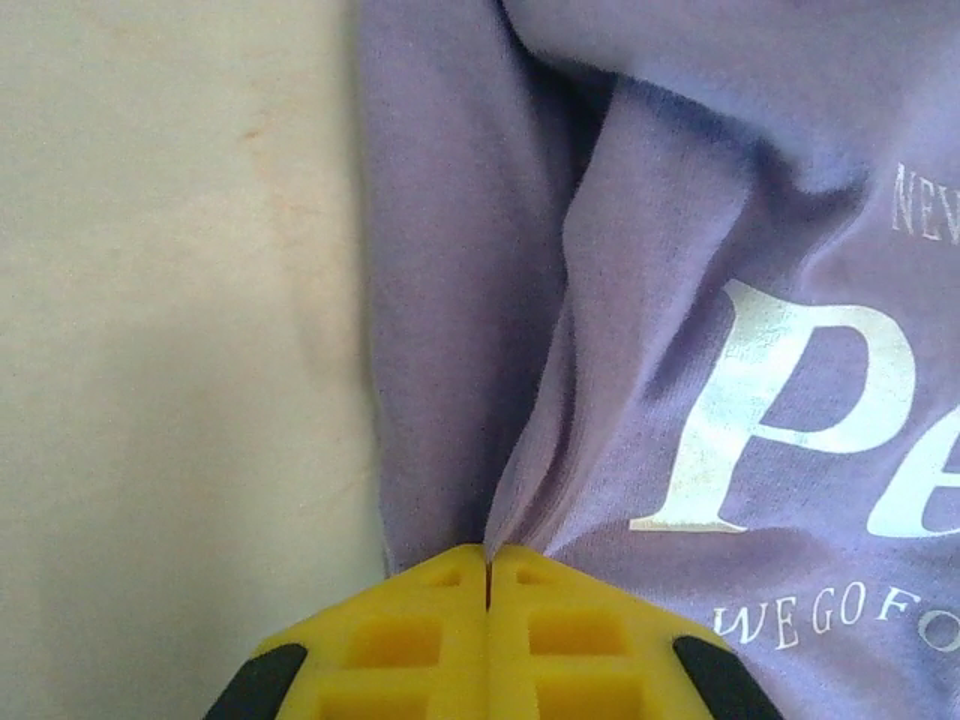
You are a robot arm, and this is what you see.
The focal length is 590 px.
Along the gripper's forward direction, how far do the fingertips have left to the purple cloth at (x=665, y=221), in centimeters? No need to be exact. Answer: 2 centimeters
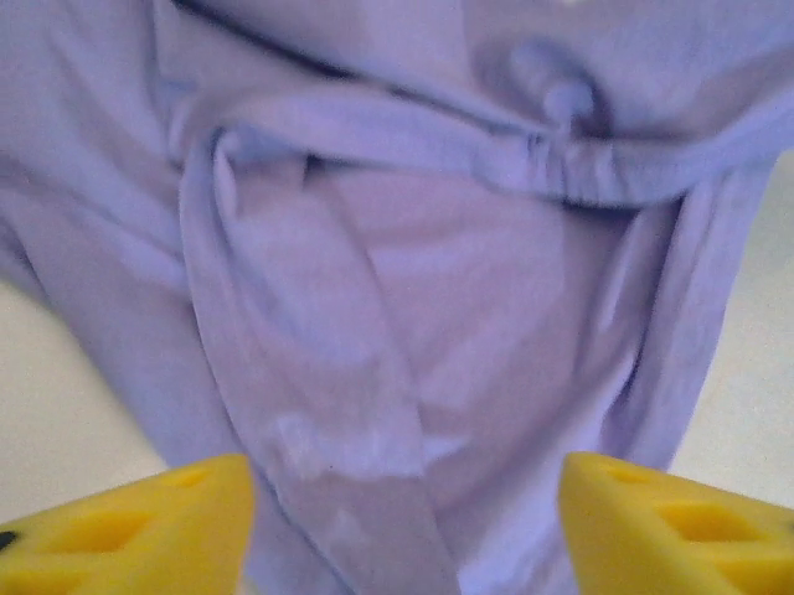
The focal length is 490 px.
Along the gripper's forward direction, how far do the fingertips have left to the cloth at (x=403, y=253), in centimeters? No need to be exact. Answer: 17 centimeters
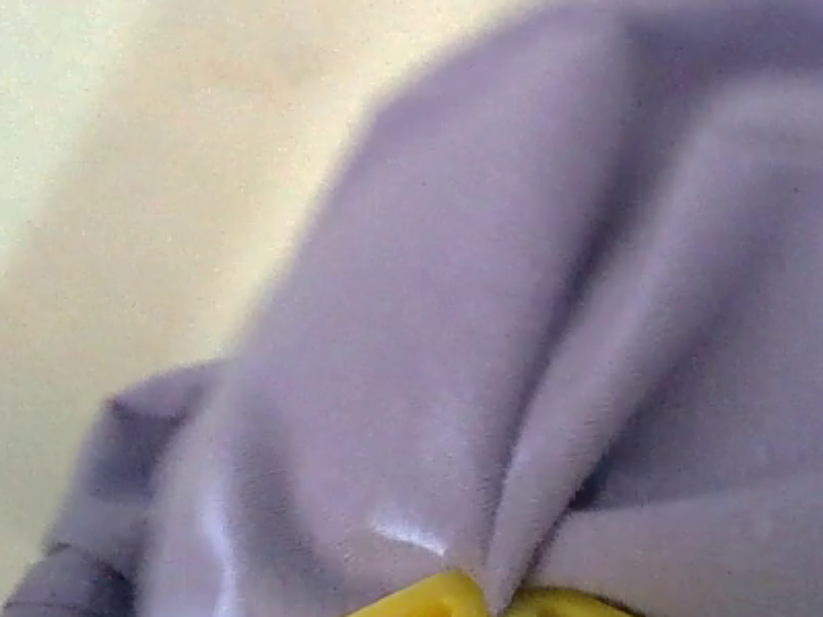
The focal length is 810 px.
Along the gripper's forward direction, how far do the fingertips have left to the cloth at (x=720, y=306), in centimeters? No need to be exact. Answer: 3 centimeters
